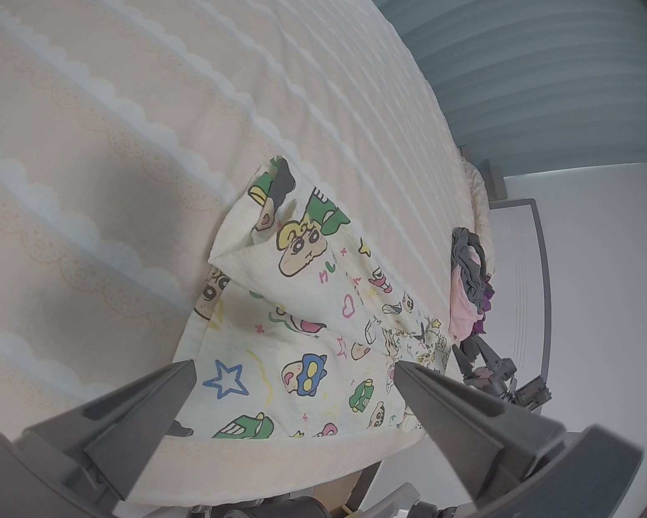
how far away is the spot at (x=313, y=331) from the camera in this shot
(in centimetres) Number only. 16.4
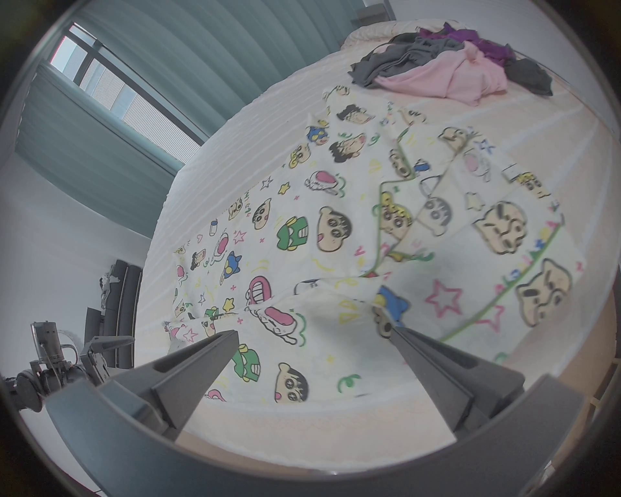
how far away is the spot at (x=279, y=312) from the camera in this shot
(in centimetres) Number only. 16.0
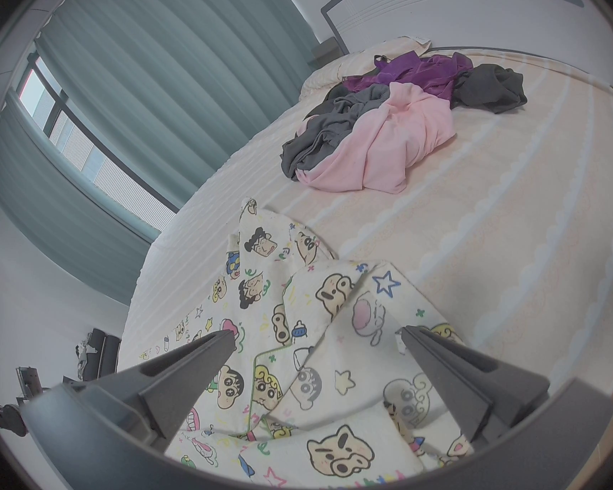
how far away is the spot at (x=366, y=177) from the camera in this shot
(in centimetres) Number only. 23.7
